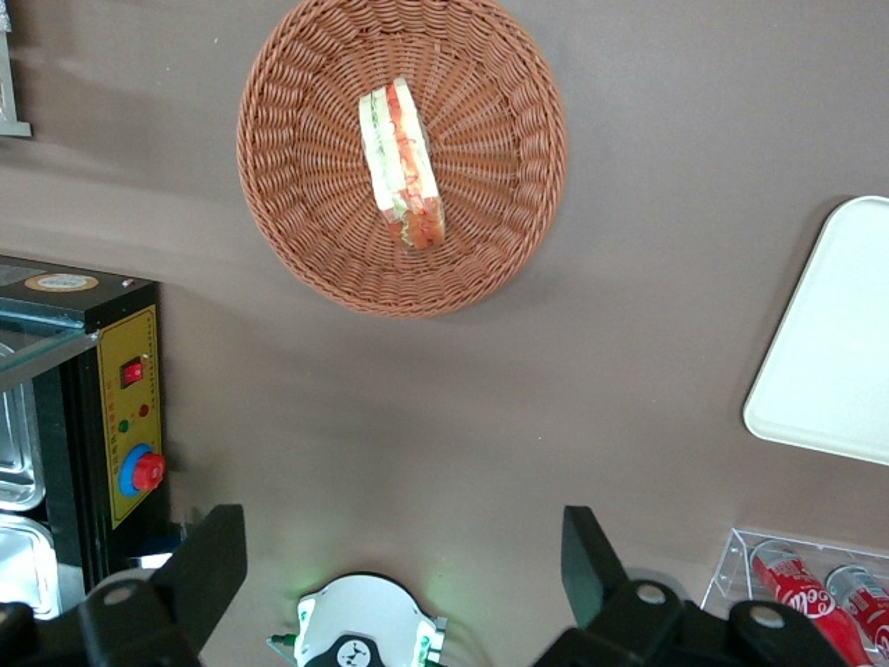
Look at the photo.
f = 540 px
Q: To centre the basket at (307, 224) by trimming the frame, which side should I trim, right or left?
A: right
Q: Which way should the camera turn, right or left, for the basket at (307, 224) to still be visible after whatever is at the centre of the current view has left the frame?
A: left
